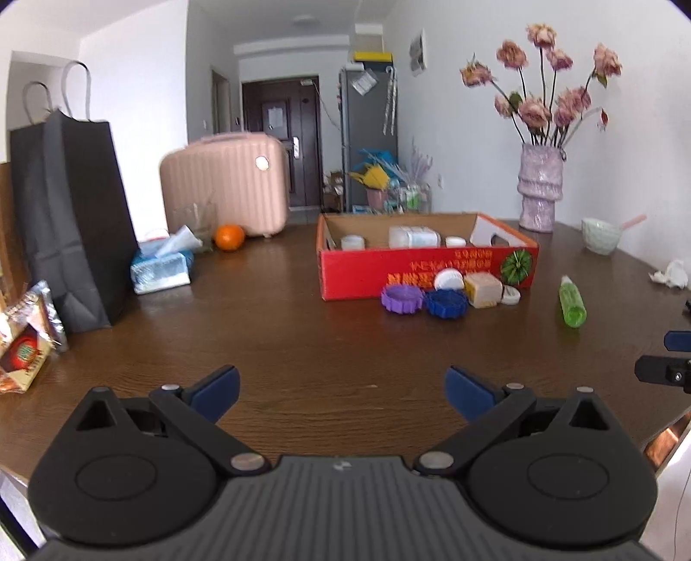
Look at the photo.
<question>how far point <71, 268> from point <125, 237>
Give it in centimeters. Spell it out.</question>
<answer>seventeen centimetres</answer>
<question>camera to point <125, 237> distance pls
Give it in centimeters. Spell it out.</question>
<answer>forty-eight centimetres</answer>
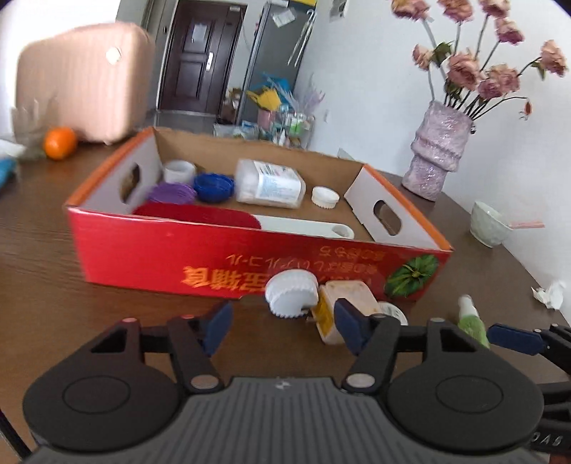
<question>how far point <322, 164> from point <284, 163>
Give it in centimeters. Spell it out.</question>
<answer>six centimetres</answer>
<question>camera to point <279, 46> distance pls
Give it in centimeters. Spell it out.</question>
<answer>two hundred thirty-two centimetres</answer>
